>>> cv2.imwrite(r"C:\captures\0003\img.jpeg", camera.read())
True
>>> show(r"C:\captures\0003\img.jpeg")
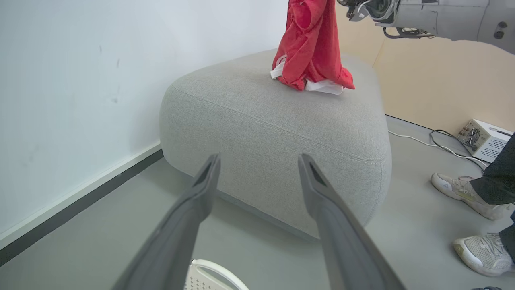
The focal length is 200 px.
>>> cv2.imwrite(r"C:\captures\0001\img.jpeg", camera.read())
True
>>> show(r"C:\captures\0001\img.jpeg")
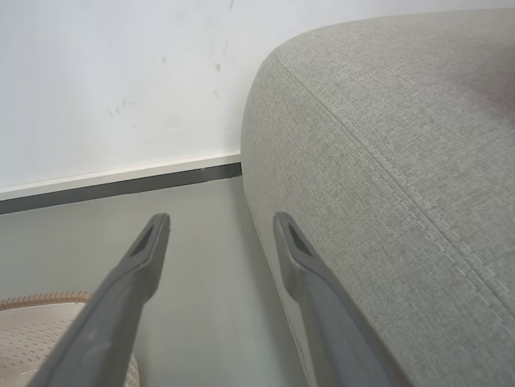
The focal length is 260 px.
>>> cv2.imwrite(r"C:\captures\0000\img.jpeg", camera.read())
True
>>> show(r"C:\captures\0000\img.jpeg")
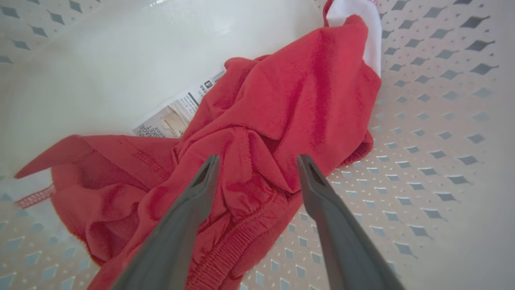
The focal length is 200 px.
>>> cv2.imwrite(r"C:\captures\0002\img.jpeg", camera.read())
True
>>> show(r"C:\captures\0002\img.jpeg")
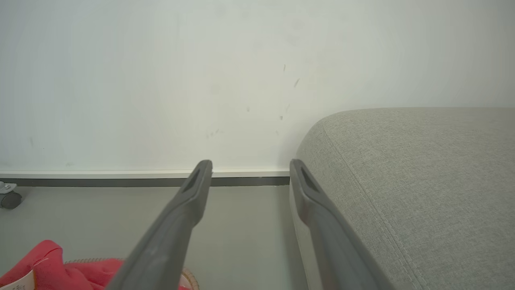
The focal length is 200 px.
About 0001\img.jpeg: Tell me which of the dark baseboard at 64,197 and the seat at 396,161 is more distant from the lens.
the dark baseboard

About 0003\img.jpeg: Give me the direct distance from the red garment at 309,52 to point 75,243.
approximately 66.2 cm

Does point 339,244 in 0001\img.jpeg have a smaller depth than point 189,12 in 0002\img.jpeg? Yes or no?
yes

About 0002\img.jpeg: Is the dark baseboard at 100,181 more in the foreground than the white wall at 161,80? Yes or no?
no

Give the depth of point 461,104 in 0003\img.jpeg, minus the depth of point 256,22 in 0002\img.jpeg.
66.7 cm

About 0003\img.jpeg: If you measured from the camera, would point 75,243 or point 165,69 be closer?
point 75,243

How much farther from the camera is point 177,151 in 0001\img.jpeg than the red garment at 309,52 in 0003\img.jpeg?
14.6 cm

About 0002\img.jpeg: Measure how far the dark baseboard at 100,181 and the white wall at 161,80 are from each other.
approximately 44.1 cm

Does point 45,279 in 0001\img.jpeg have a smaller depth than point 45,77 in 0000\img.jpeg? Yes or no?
no

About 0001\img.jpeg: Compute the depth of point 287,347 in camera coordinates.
approximately 35.7 cm

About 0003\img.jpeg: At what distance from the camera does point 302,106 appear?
approximately 41.0 cm

